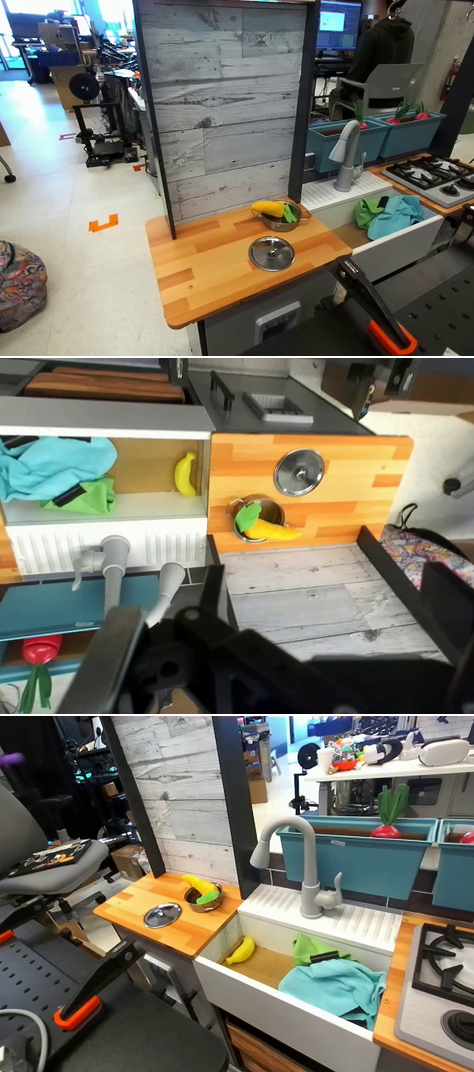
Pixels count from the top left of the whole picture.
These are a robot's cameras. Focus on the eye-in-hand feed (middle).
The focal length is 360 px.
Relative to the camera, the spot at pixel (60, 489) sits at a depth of 59.1 cm.
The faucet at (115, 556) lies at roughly 61.8 cm from the camera.
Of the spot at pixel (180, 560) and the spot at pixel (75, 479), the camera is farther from the spot at pixel (180, 560).
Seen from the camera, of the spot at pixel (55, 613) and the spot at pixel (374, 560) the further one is the spot at pixel (374, 560).
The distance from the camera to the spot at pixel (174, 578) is 62.0 cm.
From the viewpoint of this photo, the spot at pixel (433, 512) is 163.3 cm away.
